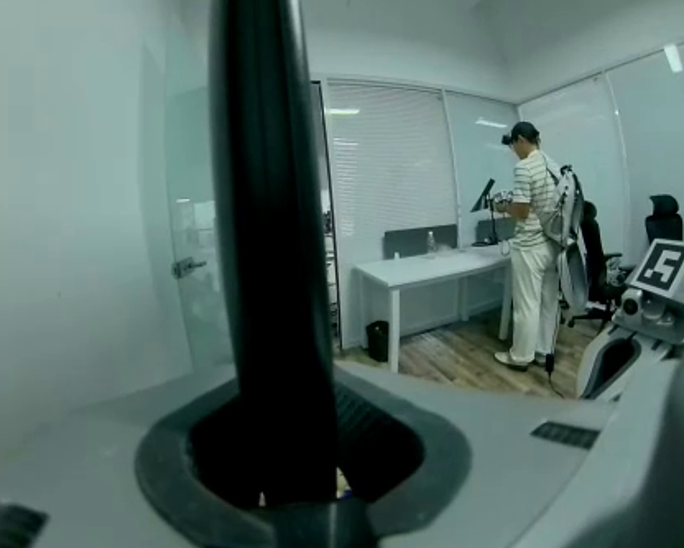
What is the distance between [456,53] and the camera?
1.869m

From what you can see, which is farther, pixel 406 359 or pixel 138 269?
pixel 406 359

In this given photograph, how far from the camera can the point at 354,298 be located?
209.7 cm

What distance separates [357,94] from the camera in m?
1.704

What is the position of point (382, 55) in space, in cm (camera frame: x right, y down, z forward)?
(42.7, -185.1, 166.8)

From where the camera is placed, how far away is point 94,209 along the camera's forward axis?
486 mm

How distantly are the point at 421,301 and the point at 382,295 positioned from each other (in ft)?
1.336

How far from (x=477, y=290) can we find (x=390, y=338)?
1.366 m

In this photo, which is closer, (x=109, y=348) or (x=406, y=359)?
(x=109, y=348)

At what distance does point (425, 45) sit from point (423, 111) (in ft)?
2.369

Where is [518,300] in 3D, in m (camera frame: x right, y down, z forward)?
(1.254, 0.214, 1.647)

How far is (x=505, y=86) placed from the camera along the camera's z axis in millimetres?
2130

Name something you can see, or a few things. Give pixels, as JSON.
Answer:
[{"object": "black frame bar", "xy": [263, 143]}]

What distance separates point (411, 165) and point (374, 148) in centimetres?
37.0

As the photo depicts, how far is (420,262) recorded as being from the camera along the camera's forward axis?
76.23 inches

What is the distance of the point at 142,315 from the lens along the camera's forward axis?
2.331 feet

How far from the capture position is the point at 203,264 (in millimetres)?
1152

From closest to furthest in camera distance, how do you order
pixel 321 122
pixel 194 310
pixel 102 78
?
pixel 102 78, pixel 194 310, pixel 321 122
